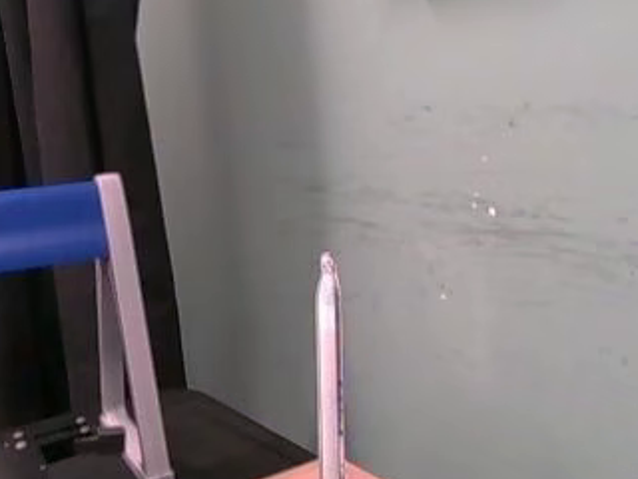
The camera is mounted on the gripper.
When the spot at x=537, y=214 and the spot at x=116, y=30 are compared by camera distance, the farther is the spot at x=116, y=30.
When the spot at x=22, y=394 and the spot at x=457, y=450 are compared by camera distance, the farther is the spot at x=22, y=394.
When the spot at x=405, y=432 and the spot at x=503, y=472 are compared by camera distance, the farther is the spot at x=405, y=432.
As far as I can tell, the spot at x=319, y=16 is 107.4 cm from the camera.
